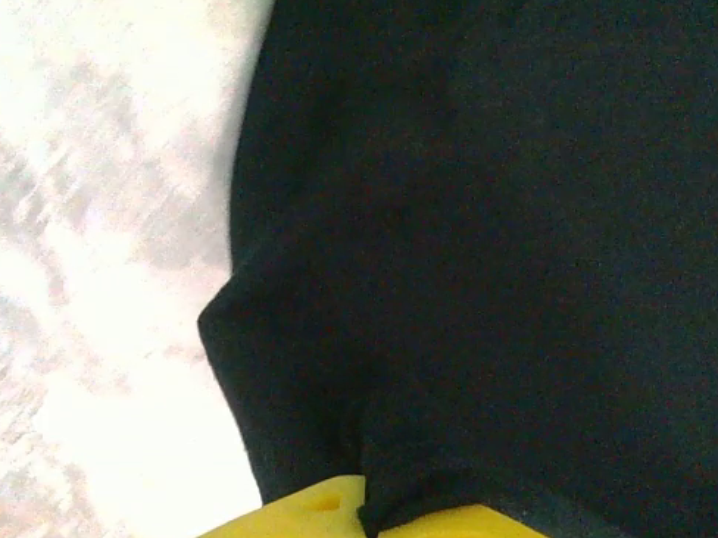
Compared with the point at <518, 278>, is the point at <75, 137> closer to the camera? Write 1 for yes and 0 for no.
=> 1
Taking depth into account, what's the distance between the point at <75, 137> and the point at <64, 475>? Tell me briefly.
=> Just about 12.2 centimetres.
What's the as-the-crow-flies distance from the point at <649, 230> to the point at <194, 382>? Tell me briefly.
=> Best guess: 20.8 centimetres.
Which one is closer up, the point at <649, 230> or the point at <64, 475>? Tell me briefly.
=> Pretty sure it's the point at <64, 475>.
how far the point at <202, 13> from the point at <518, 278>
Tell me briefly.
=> Best guess: 16.0 centimetres.
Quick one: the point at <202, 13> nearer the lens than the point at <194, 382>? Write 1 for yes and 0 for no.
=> 1
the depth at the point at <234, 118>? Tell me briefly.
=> Estimated at 20.5 centimetres.
